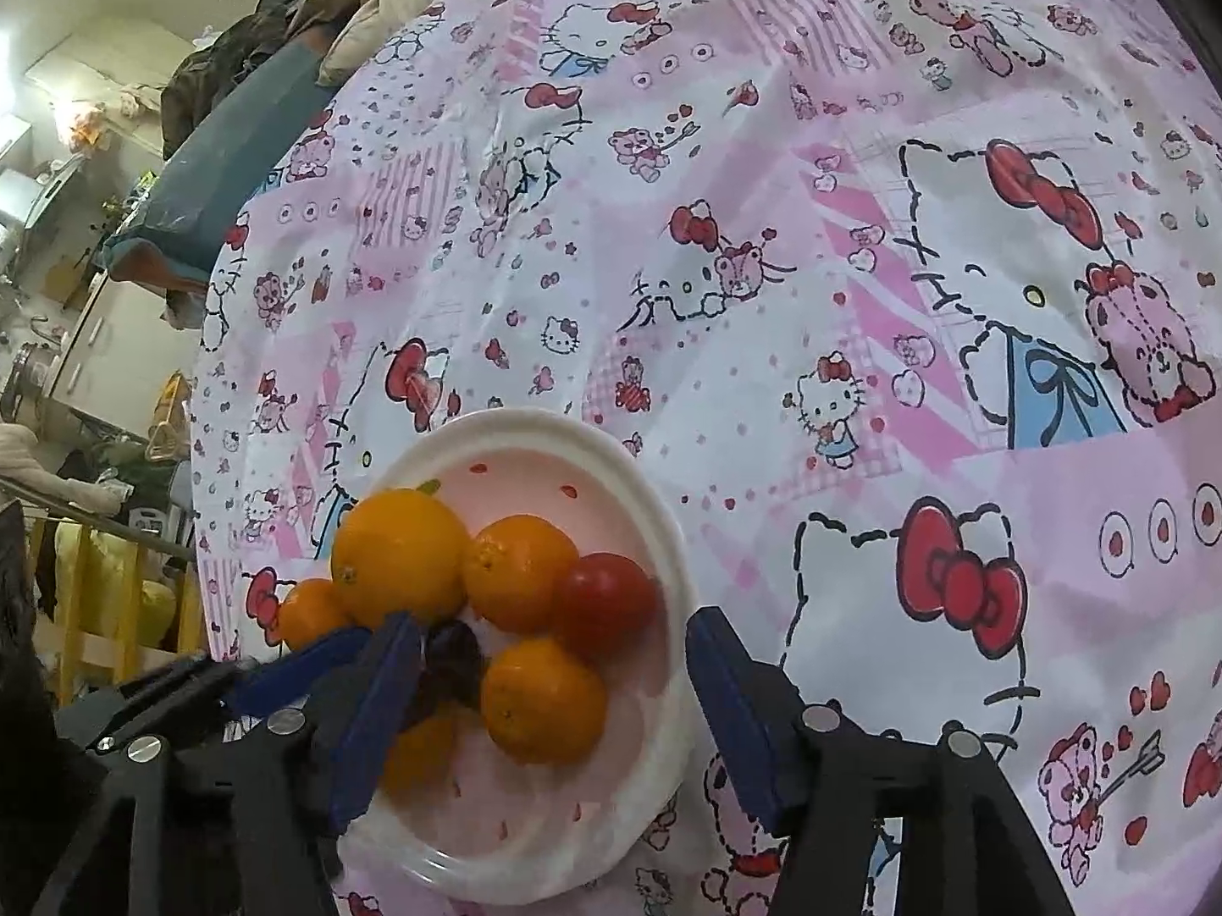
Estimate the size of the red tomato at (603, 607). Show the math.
Physical size ≈ 2.9 cm
Opposite edges: (568, 572), (635, 639)
Size in the image = sqrt((635 - 568)^2 + (639 - 572)^2) = 95 px
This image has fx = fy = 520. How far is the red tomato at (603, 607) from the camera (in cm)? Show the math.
Distance from the camera = focal length * physical size / size in the image = 520 * 2.9 / 95 = 15.9 cm
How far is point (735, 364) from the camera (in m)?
0.176
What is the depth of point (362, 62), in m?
0.490
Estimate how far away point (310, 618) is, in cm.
20.7
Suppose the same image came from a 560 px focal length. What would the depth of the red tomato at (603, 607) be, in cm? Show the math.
Distance from the camera = focal length * physical size / size in the image = 560 * 2.9 / 95 = 17.1 cm
